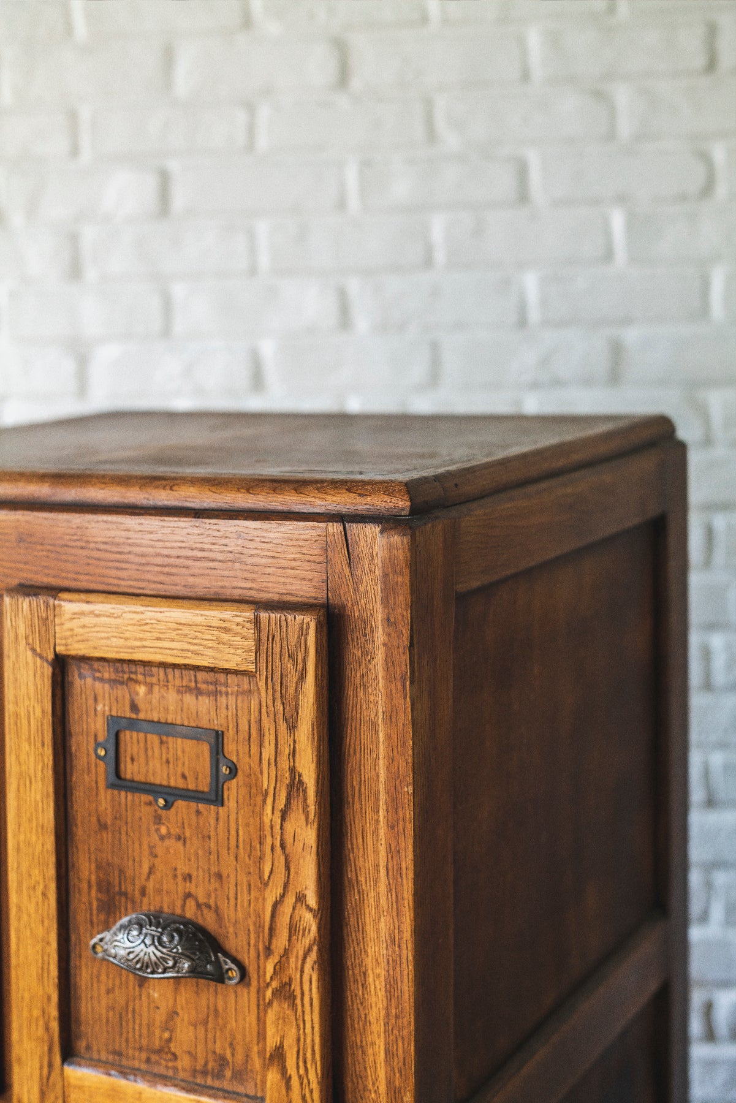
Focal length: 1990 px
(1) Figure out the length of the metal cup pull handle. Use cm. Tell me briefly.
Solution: The object referred to as the metal cup pull handle is roughly 9.0 cm long.
